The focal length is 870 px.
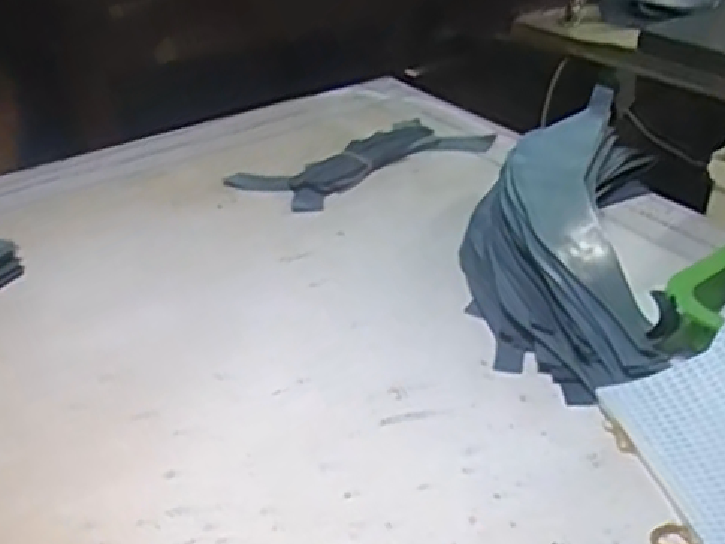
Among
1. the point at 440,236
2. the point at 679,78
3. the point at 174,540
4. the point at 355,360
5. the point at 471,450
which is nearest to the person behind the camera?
the point at 174,540

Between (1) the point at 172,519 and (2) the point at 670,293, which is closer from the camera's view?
(1) the point at 172,519

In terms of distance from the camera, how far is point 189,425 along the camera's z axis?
20.88 inches

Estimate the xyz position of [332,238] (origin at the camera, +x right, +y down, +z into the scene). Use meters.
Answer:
(-0.025, -0.028, 0.733)

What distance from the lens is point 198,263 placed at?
673 mm

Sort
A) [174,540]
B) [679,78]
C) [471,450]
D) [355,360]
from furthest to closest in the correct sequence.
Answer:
[679,78], [355,360], [471,450], [174,540]

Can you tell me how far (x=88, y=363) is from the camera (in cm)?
57.0

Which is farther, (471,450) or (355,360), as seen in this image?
(355,360)

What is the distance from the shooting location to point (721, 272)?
2.115 feet

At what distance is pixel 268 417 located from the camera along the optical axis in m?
0.542

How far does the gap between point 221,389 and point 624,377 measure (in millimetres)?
260

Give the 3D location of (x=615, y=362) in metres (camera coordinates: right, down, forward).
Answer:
(0.166, 0.059, 0.580)

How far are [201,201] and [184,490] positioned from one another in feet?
1.085

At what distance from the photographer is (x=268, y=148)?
2.899 feet

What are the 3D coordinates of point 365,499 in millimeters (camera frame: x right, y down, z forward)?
(2, 128, 491)

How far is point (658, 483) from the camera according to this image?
1.672 feet

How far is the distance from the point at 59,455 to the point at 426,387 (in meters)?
0.233

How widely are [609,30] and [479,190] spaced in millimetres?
332

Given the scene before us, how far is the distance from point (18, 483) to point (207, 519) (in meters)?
0.112

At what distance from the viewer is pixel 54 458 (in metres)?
0.502

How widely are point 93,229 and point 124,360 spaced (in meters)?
0.181

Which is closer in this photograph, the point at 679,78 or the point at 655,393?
the point at 655,393

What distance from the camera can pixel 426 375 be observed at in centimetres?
58.4
